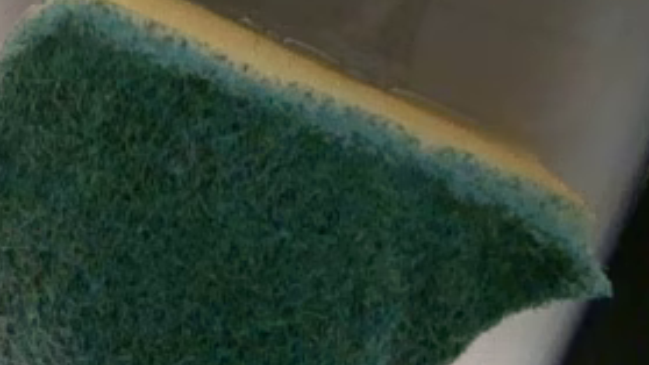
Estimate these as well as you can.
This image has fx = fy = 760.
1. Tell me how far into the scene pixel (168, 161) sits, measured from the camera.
About 7.6 cm
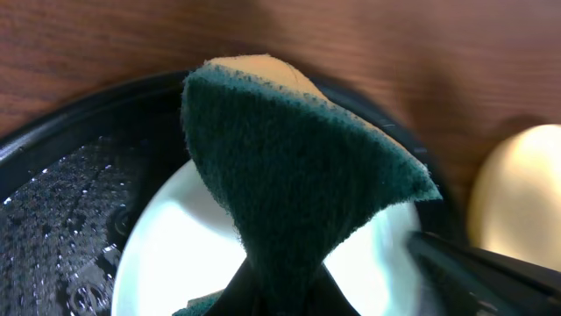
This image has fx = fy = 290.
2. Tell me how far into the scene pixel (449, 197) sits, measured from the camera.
About 21.3 cm
